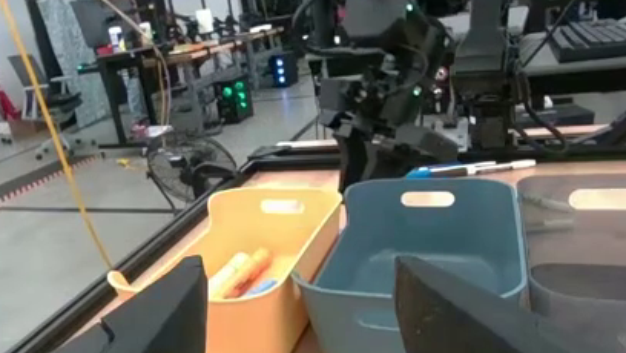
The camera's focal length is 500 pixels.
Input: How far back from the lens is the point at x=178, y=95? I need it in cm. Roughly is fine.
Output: Roughly 372 centimeters.
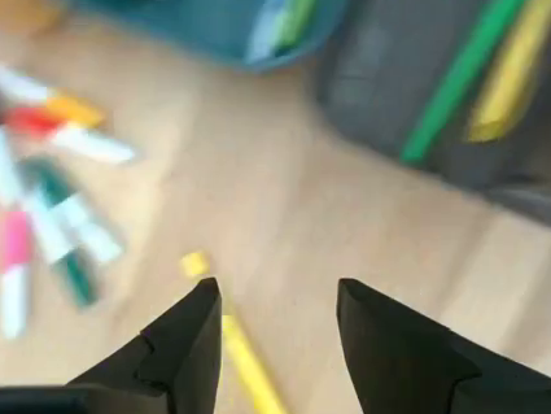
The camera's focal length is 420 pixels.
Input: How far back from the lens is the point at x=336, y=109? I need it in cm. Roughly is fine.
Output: Roughly 26 centimeters.
